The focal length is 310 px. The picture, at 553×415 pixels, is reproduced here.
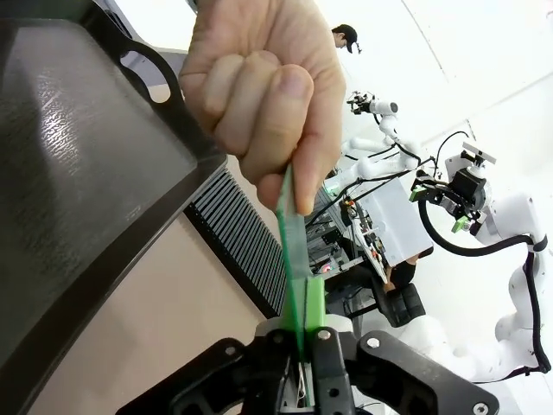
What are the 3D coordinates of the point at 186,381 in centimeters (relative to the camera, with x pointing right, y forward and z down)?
(-2.8, 8.6, 5.3)

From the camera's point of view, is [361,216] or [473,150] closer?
[473,150]

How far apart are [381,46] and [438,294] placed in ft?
10.663

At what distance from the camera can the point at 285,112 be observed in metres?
0.140

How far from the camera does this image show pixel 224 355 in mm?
97

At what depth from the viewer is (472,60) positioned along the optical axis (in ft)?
10.586

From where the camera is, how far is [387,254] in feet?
7.678

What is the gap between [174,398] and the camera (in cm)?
7.9

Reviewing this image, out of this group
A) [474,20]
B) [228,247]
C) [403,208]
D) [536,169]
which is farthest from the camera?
[536,169]

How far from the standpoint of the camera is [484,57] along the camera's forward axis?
3.164 metres

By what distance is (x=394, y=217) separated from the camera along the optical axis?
2.370m

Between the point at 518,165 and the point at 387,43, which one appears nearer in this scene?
the point at 387,43

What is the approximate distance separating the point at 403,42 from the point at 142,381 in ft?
13.794

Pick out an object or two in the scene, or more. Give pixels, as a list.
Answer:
- PCB (294, 251)

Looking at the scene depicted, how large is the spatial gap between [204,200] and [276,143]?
0.372 metres

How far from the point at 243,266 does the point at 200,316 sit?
5.29 inches

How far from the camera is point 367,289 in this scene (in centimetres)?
330.6

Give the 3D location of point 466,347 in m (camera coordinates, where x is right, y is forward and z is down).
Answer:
(0.484, 0.646, 0.347)
